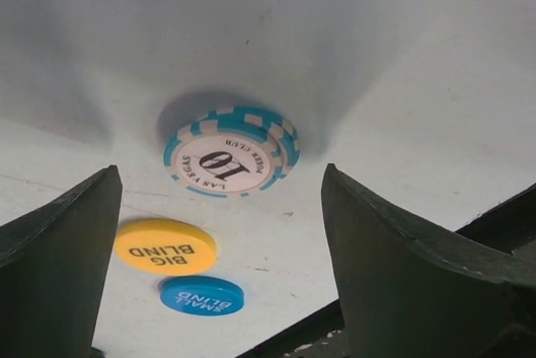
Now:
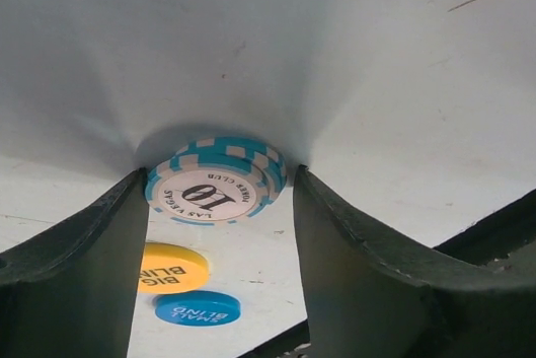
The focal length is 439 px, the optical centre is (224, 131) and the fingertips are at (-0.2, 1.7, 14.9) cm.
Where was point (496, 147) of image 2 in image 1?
[502, 132]
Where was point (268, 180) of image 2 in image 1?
[282, 150]
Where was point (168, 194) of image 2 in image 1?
[186, 160]
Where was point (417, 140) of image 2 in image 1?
[427, 120]
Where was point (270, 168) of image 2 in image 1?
[284, 140]
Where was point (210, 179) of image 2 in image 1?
[227, 146]
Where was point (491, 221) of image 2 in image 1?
[496, 214]
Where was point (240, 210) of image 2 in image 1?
[253, 182]
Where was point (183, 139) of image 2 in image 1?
[205, 105]
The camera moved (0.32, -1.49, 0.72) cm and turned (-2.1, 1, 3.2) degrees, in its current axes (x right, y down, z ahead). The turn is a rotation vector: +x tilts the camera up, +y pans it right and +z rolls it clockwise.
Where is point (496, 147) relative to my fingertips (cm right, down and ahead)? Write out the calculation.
Same point in image 1: (502, 132)
Lens distortion: small
Without the rotation = (502, 132) rotated by (2.1, -1, -3.2) degrees = (491, 101)
Shift in y = 101 − 147 = -46 px
Pixels from centre = 101 − 131 = -30 px
Depth = (focal length × move down − pixels from centre × move ahead) ÷ shift = (439 × (-1.49) − (-30) × 0.72) ÷ (-46) = (-654.11 − (-21.6)) ÷ (-46) = -632.51 ÷ (-46) = 13.8 cm
Right of the camera = (x − centre x) × depth ÷ focal length = (496 − 224) × 13.8 ÷ 439 = 8.6 cm
Down from the camera = (y − centre y) × depth ÷ focal length = (147 − 131) × 13.8 ÷ 439 = 0.5 cm
From the fingertips = (right, down, depth) − fingertips = (8.6, 0.5, 13.8) − (-0.2, 1.7, 14.9) = (8.8, -1.2, -1.1) cm
Between the fingers? no
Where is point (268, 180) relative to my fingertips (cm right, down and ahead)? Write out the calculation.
Same point in image 1: (282, 150)
Lens distortion: small
Without the rotation = (282, 150) rotated by (2.1, -1, -3.2) degrees = (275, 131)
Shift in y = 131 − 180 = -49 px
Pixels from centre = 131 − 131 = 0 px
Depth = (focal length × move down − pixels from centre × move ahead) ÷ shift = (439 × (-1.49) − 0 × 0.72) ÷ (-49) = (-654.11 − 0) ÷ (-49) = -654.11 ÷ (-49) = 13.3 cm
Right of the camera = (x − centre x) × depth ÷ focal length = (268 − 224) × 13.3 ÷ 439 = 1.3 cm
Down from the camera = (y − centre y) × depth ÷ focal length = (180 − 131) × 13.3 ÷ 439 = 1.5 cm
From the fingertips = (right, down, depth) − fingertips = (1.3, 1.5, 13.3) − (-0.2, 1.7, 14.9) = (1.5, -0.2, -1.6) cm
Between the fingers? maybe
